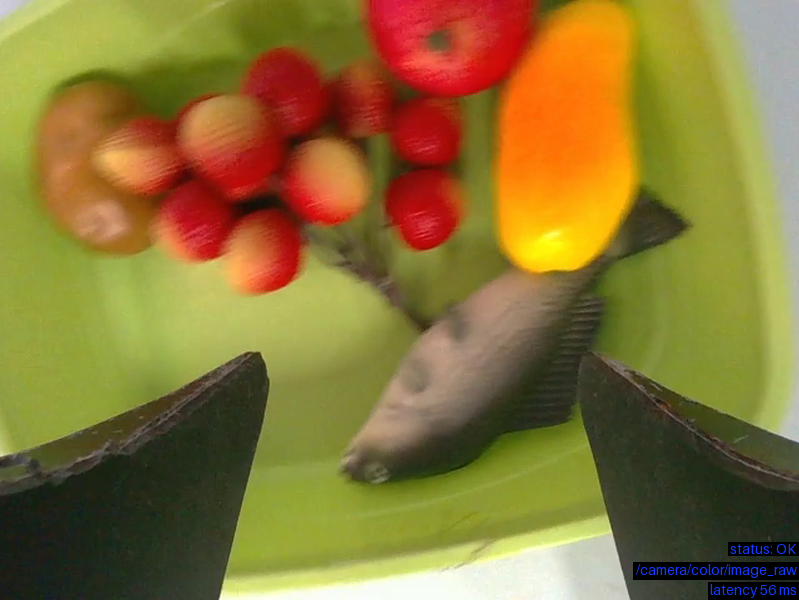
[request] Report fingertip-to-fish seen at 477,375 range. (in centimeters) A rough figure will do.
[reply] The distance separating the fish seen at 477,375 from the fingertips is 11 cm.
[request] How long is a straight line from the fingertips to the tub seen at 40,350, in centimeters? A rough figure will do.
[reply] The separation between the fingertips and the tub seen at 40,350 measures 25 cm.
